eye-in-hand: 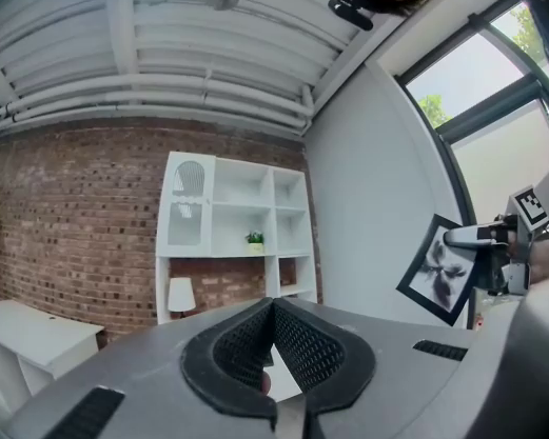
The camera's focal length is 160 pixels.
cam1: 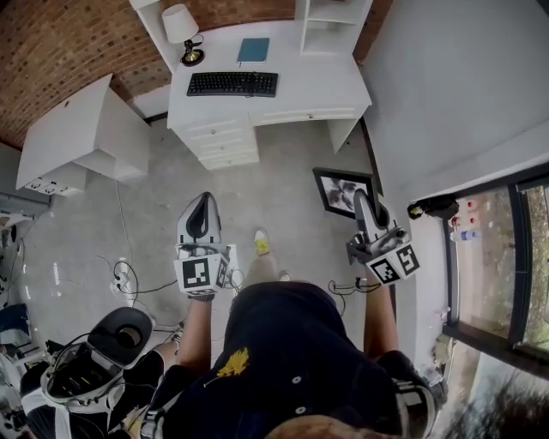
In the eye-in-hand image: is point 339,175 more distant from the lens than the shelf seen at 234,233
yes
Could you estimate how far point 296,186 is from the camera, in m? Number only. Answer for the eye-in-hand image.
1.36
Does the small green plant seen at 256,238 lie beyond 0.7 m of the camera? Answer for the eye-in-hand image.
yes
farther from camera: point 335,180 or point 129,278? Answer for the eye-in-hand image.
point 335,180
